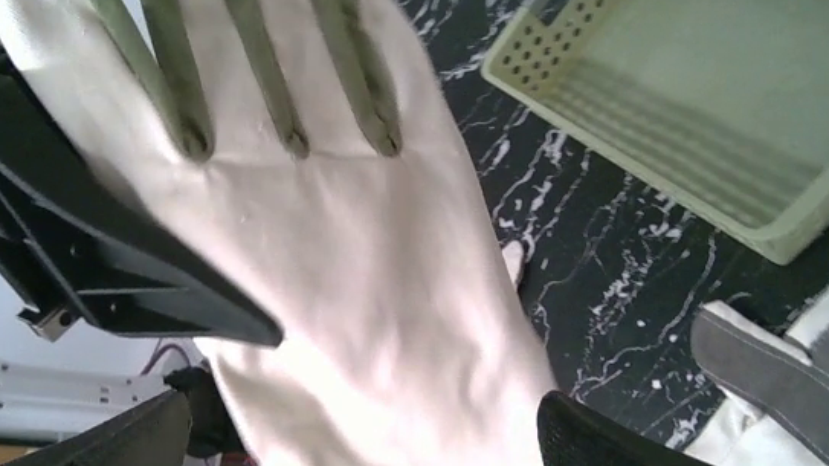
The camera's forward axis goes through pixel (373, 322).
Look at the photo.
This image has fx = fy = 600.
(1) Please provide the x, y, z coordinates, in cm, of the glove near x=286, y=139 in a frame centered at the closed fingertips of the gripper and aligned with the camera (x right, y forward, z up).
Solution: (-2.7, 5.5, 8.2)
